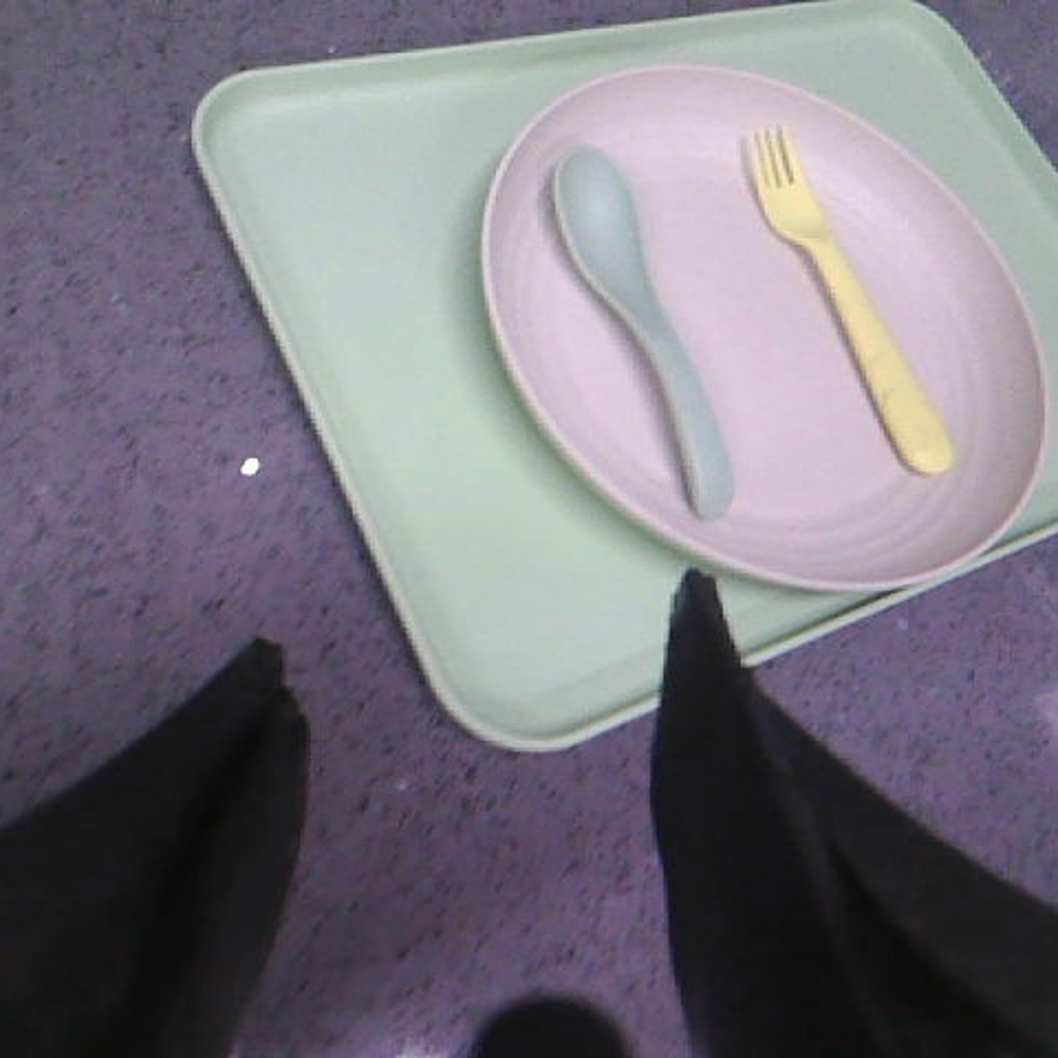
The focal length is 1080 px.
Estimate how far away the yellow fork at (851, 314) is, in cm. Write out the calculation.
Actual span ≈ 15.9 cm
Edge pixels: (756, 133), (935, 472)
Span in the image = sqrt((935 - 756)^2 + (472 - 133)^2) = 383 px
Depth = focal length * actual span / span in the image = 1080 * 15.9 / 383 = 44.8 cm
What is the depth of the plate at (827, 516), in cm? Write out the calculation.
Actual span ≈ 22.5 cm
Edge pixels: (543, 110), (981, 548)
Span in the image = sqrt((981 - 543)^2 + (548 - 110)^2) = 619 px
Depth = focal length * actual span / span in the image = 1080 * 22.5 / 619 = 39.3 cm
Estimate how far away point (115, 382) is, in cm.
34.6
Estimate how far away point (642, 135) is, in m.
0.443
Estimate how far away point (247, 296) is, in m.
0.373
